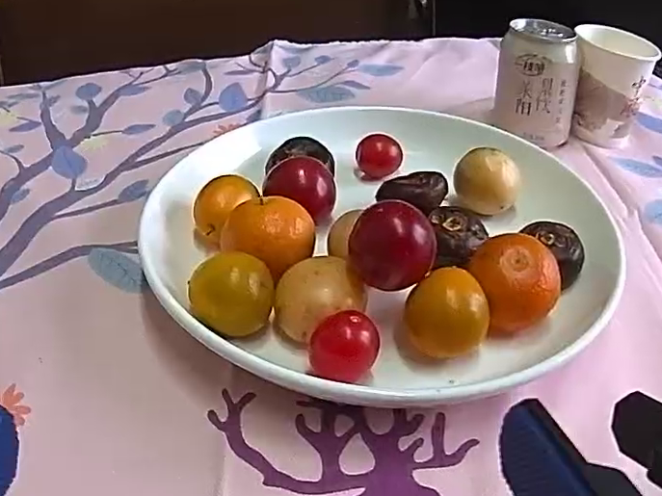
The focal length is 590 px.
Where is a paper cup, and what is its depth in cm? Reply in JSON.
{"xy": [616, 58], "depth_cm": 36.4}
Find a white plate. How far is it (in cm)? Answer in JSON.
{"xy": [435, 140], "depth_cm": 39.0}
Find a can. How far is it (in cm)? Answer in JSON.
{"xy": [536, 75], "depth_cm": 38.6}
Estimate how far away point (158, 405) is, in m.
0.251
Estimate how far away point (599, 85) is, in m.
0.386
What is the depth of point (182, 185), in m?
0.347
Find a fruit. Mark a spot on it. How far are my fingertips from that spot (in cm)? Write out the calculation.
Where the fingertips would meet: pixel (256, 397), depth ≈ 13.1 cm
Fruit: pixel (391, 248), depth ≈ 24.2 cm
Forward = object depth − fingertip depth = 24.2 − 13.1 = 11.1 cm
Right of the fingertips ≈ 5.6 cm
Down from the fingertips ≈ -3.2 cm
Total distance = √(forward² + right² + down²) = √(11.1² + 5.6² + (-3.2)²) = 12.8 cm
